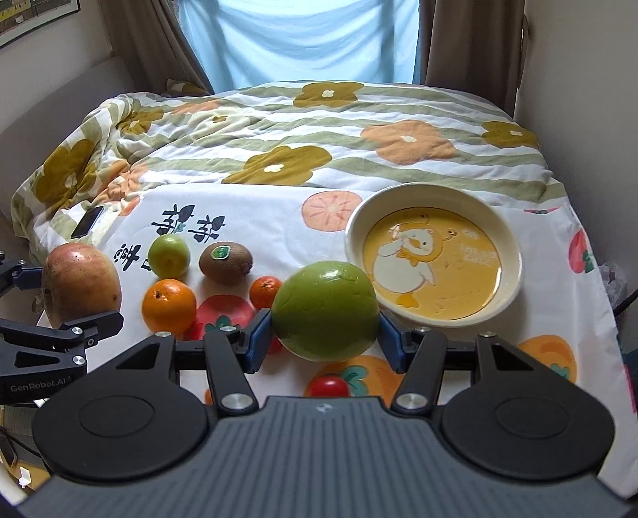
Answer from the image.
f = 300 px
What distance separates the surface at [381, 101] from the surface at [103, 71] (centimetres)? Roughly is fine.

147 centimetres

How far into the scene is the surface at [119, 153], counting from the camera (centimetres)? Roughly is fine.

91 centimetres

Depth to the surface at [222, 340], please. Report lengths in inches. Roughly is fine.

3 inches

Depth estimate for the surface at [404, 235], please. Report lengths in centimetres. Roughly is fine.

34 centimetres

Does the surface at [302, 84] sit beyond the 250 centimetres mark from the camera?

nope

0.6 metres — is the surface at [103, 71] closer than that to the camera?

nope

